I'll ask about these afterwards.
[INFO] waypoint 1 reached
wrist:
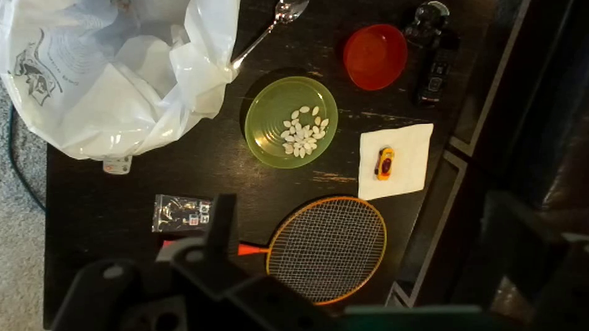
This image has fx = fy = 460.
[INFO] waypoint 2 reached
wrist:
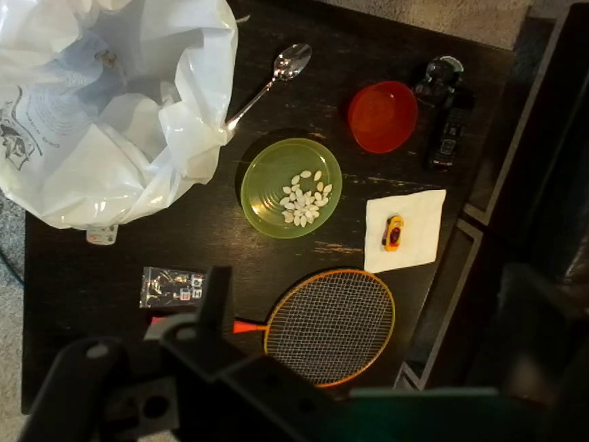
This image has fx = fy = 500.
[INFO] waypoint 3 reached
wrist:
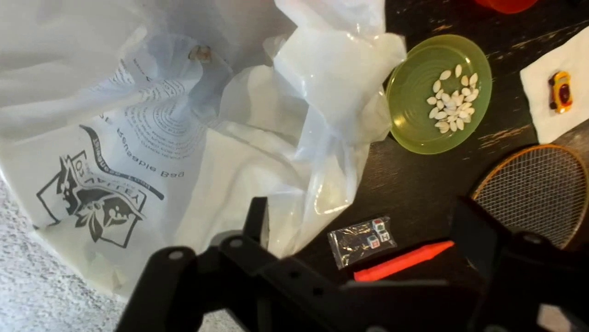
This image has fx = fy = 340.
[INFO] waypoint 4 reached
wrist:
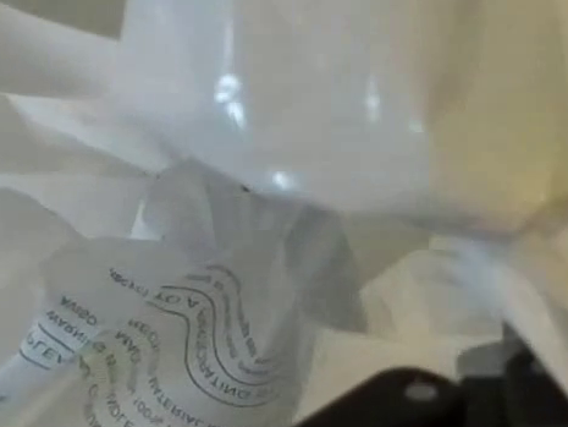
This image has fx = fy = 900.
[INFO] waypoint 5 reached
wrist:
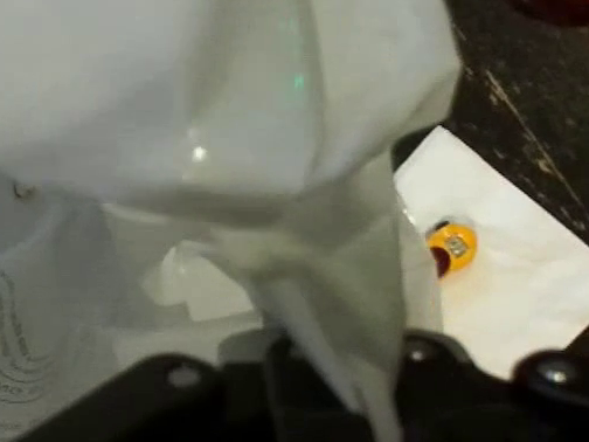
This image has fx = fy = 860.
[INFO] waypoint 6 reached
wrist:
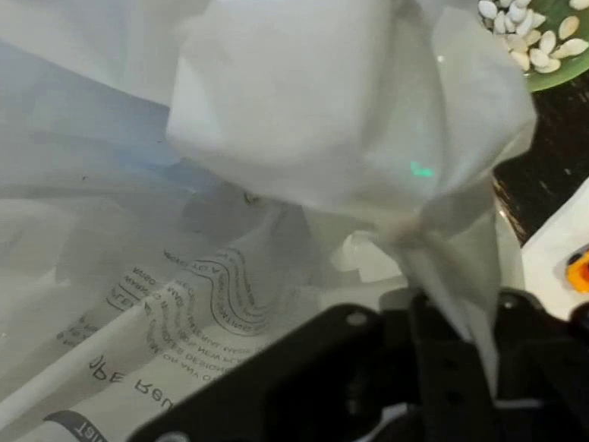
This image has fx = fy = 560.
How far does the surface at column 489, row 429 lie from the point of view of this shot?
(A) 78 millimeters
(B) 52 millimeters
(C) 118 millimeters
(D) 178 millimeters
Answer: (A) 78 millimeters
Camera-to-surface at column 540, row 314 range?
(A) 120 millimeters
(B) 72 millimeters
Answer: (A) 120 millimeters
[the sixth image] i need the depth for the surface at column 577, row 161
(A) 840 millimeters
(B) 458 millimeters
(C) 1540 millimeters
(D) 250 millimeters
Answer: (B) 458 millimeters
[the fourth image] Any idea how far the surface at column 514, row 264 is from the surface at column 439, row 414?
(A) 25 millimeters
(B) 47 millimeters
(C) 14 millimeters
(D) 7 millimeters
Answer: (A) 25 millimeters
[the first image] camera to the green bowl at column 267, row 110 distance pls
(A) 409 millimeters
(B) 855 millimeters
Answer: (B) 855 millimeters
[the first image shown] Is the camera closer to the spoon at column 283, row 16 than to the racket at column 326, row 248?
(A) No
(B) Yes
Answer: (B) Yes
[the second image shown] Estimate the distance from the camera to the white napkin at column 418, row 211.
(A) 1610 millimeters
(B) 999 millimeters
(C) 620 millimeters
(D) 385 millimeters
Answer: (B) 999 millimeters
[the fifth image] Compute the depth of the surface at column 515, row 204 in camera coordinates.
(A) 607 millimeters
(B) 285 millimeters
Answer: (A) 607 millimeters
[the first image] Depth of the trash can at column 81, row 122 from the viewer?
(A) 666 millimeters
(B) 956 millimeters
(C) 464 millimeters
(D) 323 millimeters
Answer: (C) 464 millimeters
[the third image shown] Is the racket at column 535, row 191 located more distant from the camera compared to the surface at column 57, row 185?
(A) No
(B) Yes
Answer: (B) Yes
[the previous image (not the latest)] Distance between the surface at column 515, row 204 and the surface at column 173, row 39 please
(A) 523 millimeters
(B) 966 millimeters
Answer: (A) 523 millimeters
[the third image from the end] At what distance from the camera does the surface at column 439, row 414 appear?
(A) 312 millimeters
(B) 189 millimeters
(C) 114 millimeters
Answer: (C) 114 millimeters
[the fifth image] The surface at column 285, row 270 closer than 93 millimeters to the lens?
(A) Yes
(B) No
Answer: (B) No
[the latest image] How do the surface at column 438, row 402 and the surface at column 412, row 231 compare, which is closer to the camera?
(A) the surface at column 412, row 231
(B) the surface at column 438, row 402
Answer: (B) the surface at column 438, row 402
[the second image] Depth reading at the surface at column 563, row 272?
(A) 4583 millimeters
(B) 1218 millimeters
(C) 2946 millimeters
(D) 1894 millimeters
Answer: (B) 1218 millimeters
